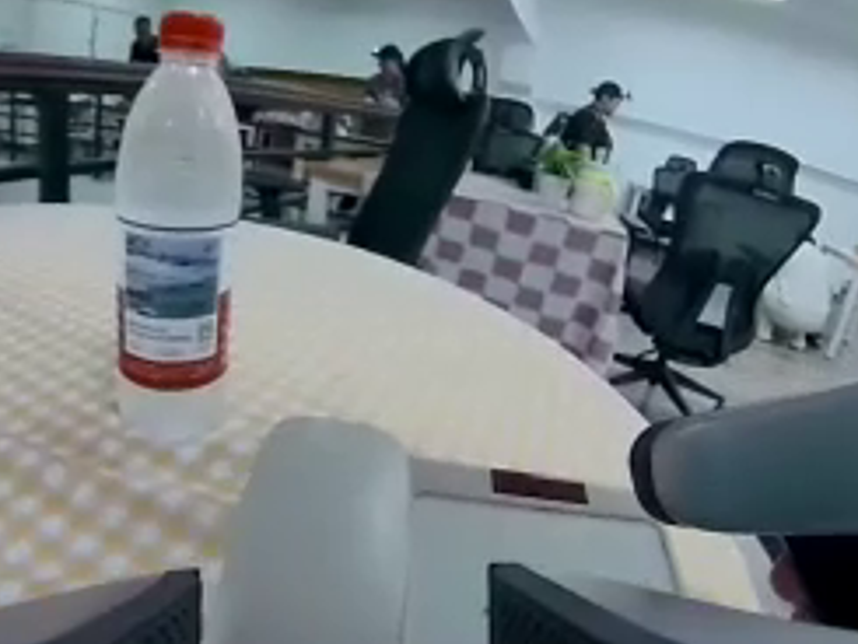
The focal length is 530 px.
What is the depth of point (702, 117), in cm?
497.0
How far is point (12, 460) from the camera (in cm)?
24.3
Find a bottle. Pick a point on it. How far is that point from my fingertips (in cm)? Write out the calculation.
Where the fingertips would meet: pixel (390, 553), depth ≈ 11.0 cm
Bottle: pixel (183, 134), depth ≈ 23.1 cm
Forward = object depth - fingertip depth = 23.1 - 11.0 = 12.1 cm
Right of the fingertips ≈ -8.6 cm
Down from the fingertips ≈ -13.5 cm
Straight-line distance = √(forward² + right² + down²) = √(12.1² + (-8.6)² + (-13.5)²) = 20.1 cm
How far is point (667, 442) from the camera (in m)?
0.100
